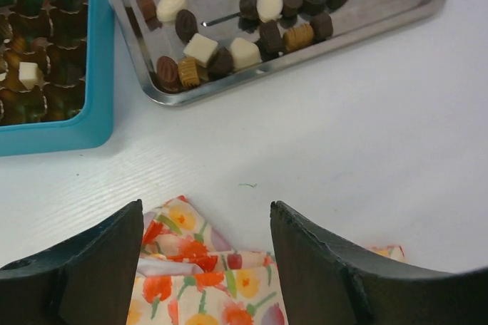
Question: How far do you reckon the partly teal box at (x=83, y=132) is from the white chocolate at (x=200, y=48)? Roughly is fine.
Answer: about 15 centimeters

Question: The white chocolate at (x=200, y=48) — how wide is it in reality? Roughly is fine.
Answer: about 3 centimeters

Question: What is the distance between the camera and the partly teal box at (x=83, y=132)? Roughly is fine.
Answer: about 28 centimeters

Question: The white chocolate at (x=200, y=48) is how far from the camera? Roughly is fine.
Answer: about 32 centimeters

